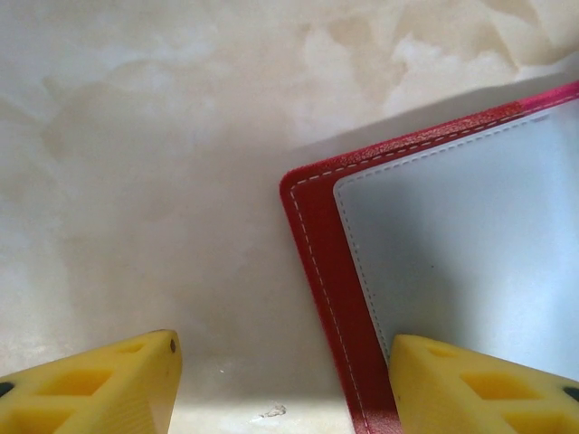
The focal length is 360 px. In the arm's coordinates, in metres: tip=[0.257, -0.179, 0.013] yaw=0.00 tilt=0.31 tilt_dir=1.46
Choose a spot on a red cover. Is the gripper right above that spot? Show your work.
Red cover: pixel (306, 187)
Spot straight below the gripper: (286, 343)
Gap right in the image ≈ 0.004 m
Gap up in the image ≈ 0.043 m
Image right, in the arm's axes = (cos(yaw), sin(yaw)) = (cos(0.00), sin(0.00)) = (1.000, 0.000)
Image up, in the arm's axes = (-sin(yaw), cos(yaw)) = (0.000, 1.000)
Move = gap right · image right + gap up · image up = 0.004 · (1.000, 0.000) + 0.043 · (0.000, 1.000) = (0.004, 0.043) m
Goal = tip + move = (0.257, -0.179) + (0.004, 0.043) = (0.261, -0.136) m
Length of the move = √(0.004² + 0.043²) = 0.043 m
Lined up (within 0.02 m)? 0.043 ≥ 0.02, so no
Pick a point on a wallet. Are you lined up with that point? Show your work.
Wallet: pixel (437, 232)
Spot straight below the gripper: (286, 343)
Gap right in the image ≈ 0.037 m
Gap up in the image ≈ 0.032 m
Image right, in the arm's axes = (cos(yaw), sin(yaw)) = (cos(0.00), sin(0.00)) = (1.000, 0.000)
Image up, in the arm's axes = (-sin(yaw), cos(yaw)) = (0.000, 1.000)
Move = gap right · image right + gap up · image up = 0.037 · (1.000, 0.000) + 0.032 · (0.000, 1.000) = (0.037, 0.032) m
Goal = tip + move = (0.257, -0.179) + (0.037, 0.032) = (0.294, -0.147) m
Length of the move = √(0.037² + 0.032²) = 0.049 m
Lined up (within 0.02 m)? 0.049 ≥ 0.02, so no
